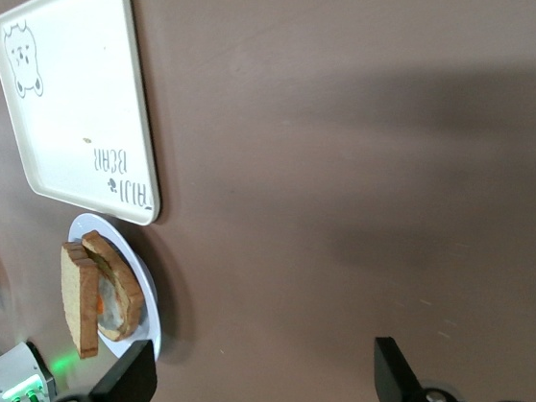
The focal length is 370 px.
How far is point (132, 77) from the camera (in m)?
0.381
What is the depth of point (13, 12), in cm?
50.9
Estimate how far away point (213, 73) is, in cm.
31.6
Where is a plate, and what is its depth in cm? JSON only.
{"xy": [148, 331], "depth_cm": 47.9}
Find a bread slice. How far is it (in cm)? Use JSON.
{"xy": [80, 270], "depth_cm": 41.4}
